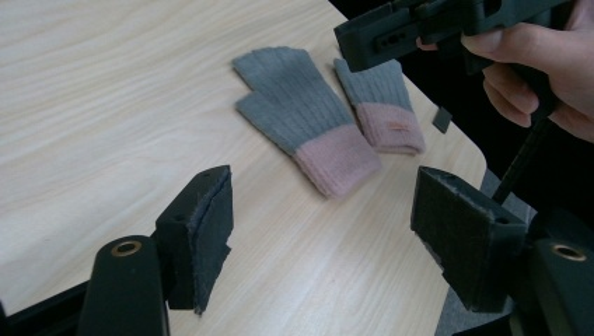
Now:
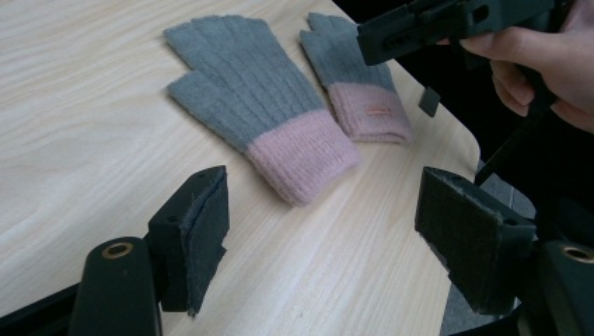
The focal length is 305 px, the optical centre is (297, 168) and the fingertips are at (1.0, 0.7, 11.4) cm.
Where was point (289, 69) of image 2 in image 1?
[325, 90]
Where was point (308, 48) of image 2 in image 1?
[341, 73]
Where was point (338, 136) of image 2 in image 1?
[364, 146]
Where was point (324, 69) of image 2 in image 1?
[353, 91]
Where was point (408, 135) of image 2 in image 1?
[422, 148]
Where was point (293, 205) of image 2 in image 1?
[329, 197]
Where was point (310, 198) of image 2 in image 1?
[342, 192]
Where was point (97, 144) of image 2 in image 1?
[189, 144]
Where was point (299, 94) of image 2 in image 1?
[333, 111]
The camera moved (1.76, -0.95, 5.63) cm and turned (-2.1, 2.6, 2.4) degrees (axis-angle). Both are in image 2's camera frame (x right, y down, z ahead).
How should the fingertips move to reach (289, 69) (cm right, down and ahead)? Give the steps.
In image 1: (325, 90)
Lens distortion: small
Corrected for the turn = (325, 90) rotated by (2.1, -2.6, -2.4) degrees = (308, 77)
Parallax in x = 308 - 289 = 19 px
Pixels from centre = 308 - 297 = 11 px
Depth = (focal length * move right - pixels from centre * move ahead) / parallax = (305 * 1.76 - 11 * 5.63) / 19 = (536.8 - 61.93) / 19 = 474.87 / 19 = 25.0 cm
Right of the camera = (x - centre x) * depth / focal length = (289 - 297) * 25.0 / 305 = -0.7 cm
Down from the camera = (y - centre y) * depth / focal length = (69 - 168) * 25.0 / 305 = -8.1 cm
From the fingertips = (right, down, depth) - fingertips = (-0.7, -8.1, 25.0) - (1.0, 0.7, 11.4) = (-1.7, -8.8, 13.6) cm
Between the fingers? no
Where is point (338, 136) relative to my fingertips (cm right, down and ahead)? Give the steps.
In image 1: (364, 146)
Lens distortion: small
Corrected for the turn = (364, 146) rotated by (2.1, -2.6, -2.4) degrees = (349, 132)
Parallax in x = 349 - 338 = 11 px
Pixels from centre = 349 - 297 = 52 px
Depth = (focal length * move right - pixels from centre * move ahead) / parallax = (305 * 1.76 - 52 * 5.63) / 11 = (536.8 - 292.76) / 11 = 244.04 / 11 = 22.2 cm
Right of the camera = (x - centre x) * depth / focal length = (338 - 297) * 22.2 / 305 = 3.0 cm
Down from the camera = (y - centre y) * depth / focal length = (136 - 168) * 22.2 / 305 = -2.3 cm
From the fingertips = (right, down, depth) - fingertips = (3.0, -2.3, 22.2) - (1.0, 0.7, 11.4) = (2.0, -3.0, 10.8) cm
Between the fingers? no
